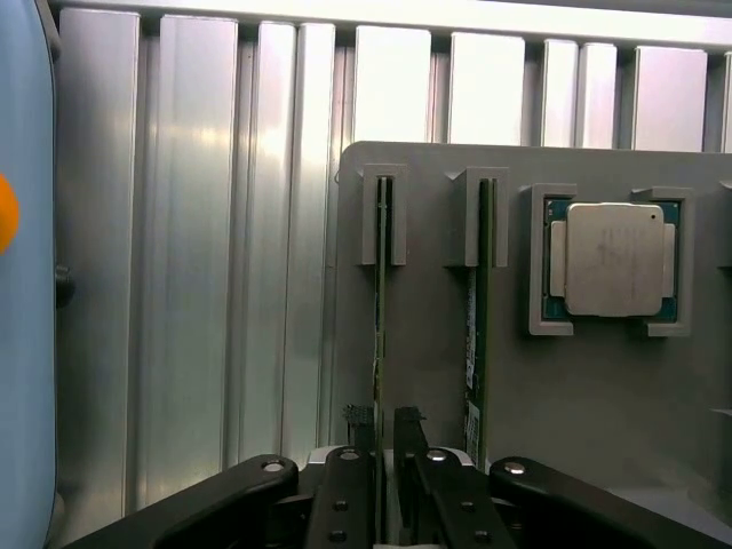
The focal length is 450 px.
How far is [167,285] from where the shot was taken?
0.185 m

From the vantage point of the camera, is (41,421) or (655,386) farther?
(655,386)

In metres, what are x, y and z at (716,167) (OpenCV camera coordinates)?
(0.147, -0.047, 0.187)

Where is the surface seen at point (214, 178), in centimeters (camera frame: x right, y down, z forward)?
(-6.2, -4.1, 18.5)

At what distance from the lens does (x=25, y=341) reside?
14.8cm

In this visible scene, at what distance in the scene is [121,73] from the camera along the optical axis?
7.14 inches

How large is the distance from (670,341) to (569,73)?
0.121 meters

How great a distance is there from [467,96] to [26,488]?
0.716ft

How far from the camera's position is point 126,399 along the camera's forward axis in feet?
0.604

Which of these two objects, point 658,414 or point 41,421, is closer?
point 41,421

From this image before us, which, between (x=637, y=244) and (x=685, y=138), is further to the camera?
(x=685, y=138)

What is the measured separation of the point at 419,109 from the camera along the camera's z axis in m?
0.187

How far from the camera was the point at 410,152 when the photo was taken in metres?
0.181

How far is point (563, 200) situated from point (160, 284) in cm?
16.4

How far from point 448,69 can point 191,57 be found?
0.352ft

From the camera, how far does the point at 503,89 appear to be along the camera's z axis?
0.618 ft

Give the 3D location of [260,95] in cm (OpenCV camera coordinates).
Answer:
(-4.3, -7.6, 18.5)

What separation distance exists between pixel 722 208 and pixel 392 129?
0.464 feet

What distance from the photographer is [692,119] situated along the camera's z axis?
0.628 ft

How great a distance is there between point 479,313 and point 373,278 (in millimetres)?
44

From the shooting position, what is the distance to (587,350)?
184 mm
